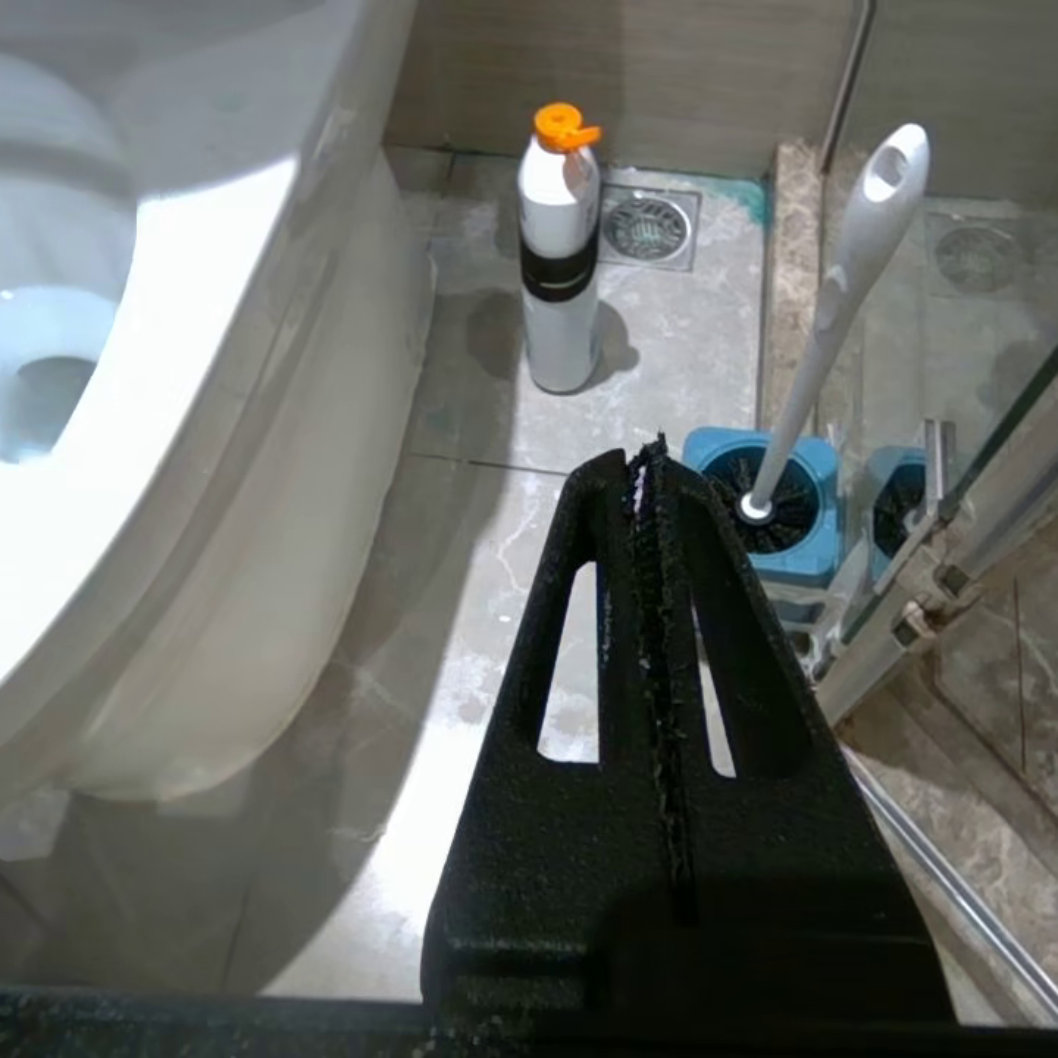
Would a 0.069 metres slot accommodate the cleaner bottle widthwise? Yes or no? yes
Which object has the greater depth, the floor drain at x=983, y=276 or the toilet bowl? the toilet bowl
How far apart, point to point, are the floor drain at x=983, y=276 and the toilet bowl at x=16, y=288? 0.529 metres
